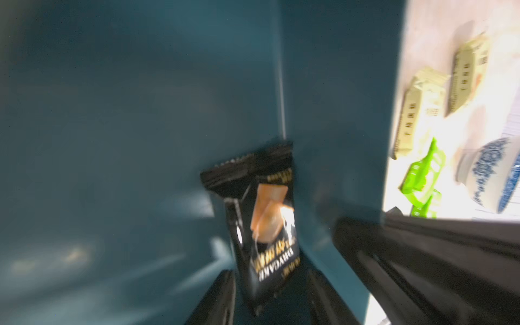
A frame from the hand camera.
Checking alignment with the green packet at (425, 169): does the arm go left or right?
With respect to the fingers, the green packet at (425, 169) is located on the right.
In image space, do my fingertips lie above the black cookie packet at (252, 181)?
No.
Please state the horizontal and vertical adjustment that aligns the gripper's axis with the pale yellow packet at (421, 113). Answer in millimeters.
To line the gripper up with the pale yellow packet at (421, 113) in its own frame, it should move 152 millimeters to the right and 55 millimeters up.
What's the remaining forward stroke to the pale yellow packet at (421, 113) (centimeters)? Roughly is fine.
The gripper's remaining advance to be level with the pale yellow packet at (421, 113) is 12 centimeters.
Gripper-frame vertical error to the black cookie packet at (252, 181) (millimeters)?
The TCP, moving up or down in the end effector's frame to center on the black cookie packet at (252, 181), needs to go 36 millimeters up.
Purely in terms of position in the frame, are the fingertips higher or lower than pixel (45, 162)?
The fingertips are lower in the frame.
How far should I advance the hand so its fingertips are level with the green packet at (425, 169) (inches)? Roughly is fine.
The approach-axis offset between the TCP and the green packet at (425, 169) is 5 inches.
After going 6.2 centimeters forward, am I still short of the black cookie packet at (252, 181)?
No.
